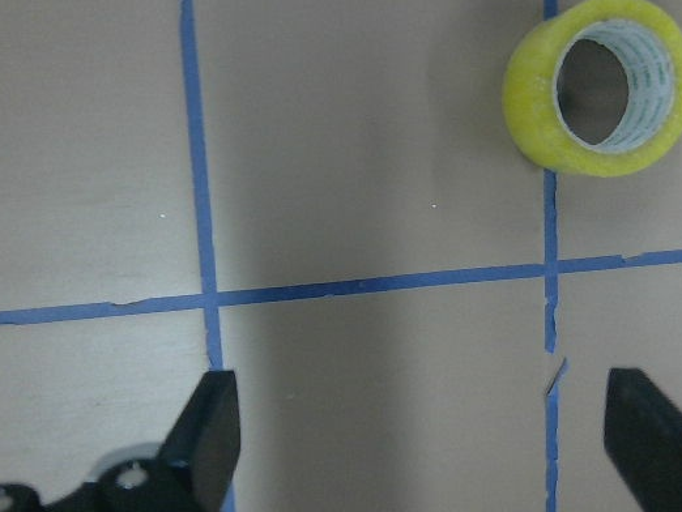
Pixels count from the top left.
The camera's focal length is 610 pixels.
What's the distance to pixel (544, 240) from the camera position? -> 16.9 in
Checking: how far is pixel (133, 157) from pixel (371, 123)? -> 6.1 in
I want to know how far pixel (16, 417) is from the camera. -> 16.6 in
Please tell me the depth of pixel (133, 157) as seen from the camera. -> 15.7 in
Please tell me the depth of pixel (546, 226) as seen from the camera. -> 16.9 in
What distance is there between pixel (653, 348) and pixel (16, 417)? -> 17.9 in
